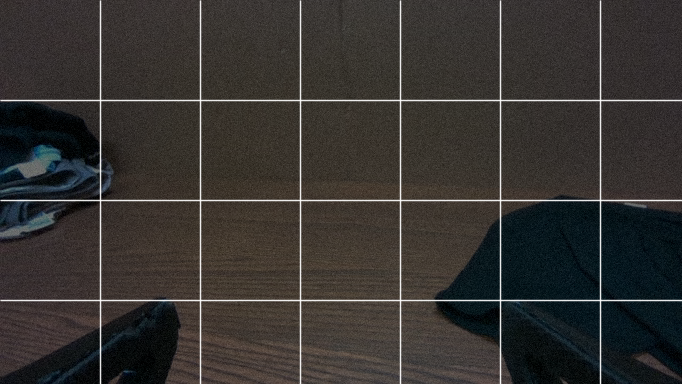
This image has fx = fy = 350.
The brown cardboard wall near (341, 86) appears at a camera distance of 57.4 cm.
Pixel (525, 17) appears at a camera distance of 48.2 cm.
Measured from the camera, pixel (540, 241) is 43.1 cm away.
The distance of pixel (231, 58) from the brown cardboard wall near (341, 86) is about 19.4 cm.
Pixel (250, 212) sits 55.8 cm from the camera.
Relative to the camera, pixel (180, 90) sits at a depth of 62.9 cm.
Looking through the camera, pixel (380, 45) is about 53.4 cm away.
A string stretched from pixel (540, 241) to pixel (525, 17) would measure 31.1 cm.
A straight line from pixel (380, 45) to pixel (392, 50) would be 2.0 cm long.
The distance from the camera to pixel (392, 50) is 53.4 cm.
